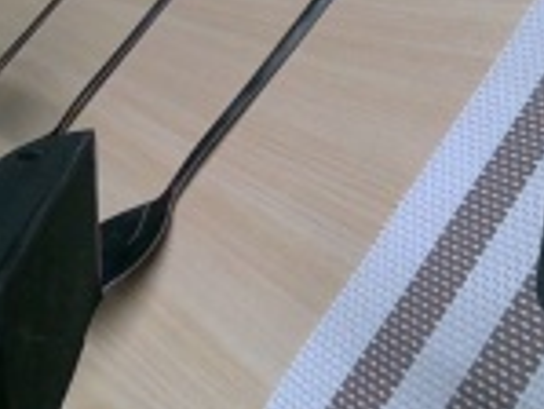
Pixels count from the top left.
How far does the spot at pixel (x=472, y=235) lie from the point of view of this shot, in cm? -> The depth is 16.8 cm.
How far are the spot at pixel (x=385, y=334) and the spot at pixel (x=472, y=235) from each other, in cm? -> Just about 2.7 cm.
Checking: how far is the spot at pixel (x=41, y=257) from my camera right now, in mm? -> I'd say 79 mm.
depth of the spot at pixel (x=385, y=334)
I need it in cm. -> Estimated at 16.9 cm.
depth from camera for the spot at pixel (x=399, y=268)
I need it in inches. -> That's 6.9 in.
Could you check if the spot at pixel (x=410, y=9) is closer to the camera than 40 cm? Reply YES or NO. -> YES
